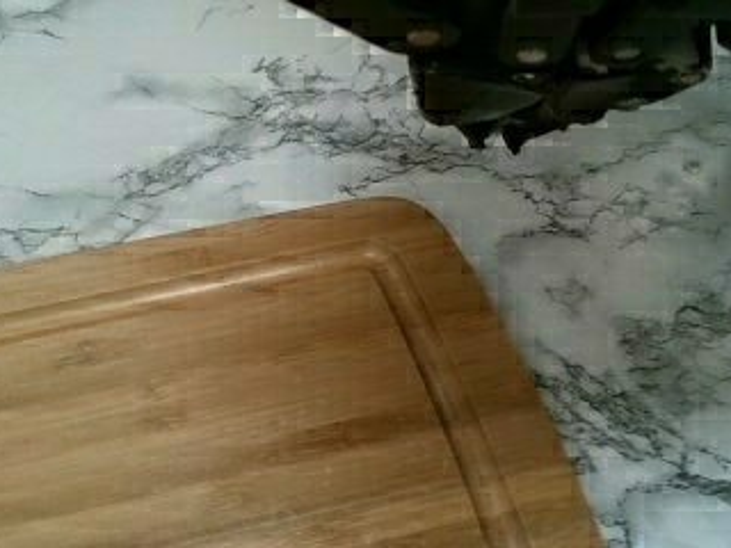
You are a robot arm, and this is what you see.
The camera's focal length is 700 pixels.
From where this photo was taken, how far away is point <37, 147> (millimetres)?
243 mm
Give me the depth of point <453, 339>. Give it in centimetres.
18.5 cm
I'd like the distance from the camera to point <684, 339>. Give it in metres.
0.203 m
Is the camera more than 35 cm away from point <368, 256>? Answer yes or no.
no
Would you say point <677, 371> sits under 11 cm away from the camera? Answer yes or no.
no
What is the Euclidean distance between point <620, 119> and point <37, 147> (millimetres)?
200 mm
